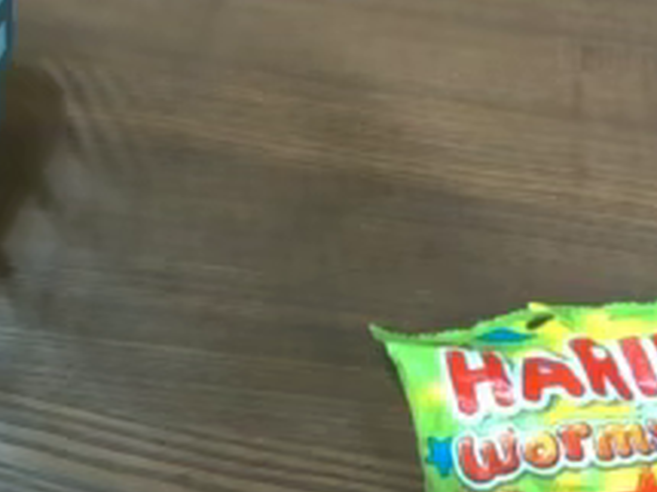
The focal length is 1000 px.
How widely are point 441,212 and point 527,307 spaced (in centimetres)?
5.1

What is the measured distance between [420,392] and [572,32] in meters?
0.231

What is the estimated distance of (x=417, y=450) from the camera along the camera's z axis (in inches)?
12.92

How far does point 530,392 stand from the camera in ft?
0.982

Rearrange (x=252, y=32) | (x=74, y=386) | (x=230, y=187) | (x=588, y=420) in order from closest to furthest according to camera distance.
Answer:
(x=588, y=420) < (x=74, y=386) < (x=230, y=187) < (x=252, y=32)

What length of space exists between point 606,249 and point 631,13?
14.6cm

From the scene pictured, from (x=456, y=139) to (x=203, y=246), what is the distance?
0.118 metres

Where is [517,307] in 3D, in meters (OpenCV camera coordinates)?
(0.068, 0.022, 0.367)

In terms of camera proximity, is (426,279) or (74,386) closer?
(74,386)

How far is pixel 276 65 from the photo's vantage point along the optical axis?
0.431 meters

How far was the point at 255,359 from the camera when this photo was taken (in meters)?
0.343

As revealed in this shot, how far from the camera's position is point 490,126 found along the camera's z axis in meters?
0.421

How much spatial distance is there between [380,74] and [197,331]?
152mm

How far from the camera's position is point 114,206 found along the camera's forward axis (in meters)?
0.376

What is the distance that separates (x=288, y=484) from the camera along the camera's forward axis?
31.7 cm

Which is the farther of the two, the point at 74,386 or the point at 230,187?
the point at 230,187

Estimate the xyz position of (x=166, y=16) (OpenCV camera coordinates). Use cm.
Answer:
(-7.4, -10.4, 44.5)

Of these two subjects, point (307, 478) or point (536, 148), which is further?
point (536, 148)

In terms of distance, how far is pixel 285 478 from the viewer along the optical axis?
0.318 m

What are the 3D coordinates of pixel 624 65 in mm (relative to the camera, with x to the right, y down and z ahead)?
(132, -81, 451)

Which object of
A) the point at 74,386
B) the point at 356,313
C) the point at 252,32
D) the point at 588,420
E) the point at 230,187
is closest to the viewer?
the point at 588,420

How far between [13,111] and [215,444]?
0.171 m

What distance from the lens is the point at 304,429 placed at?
1.078 feet
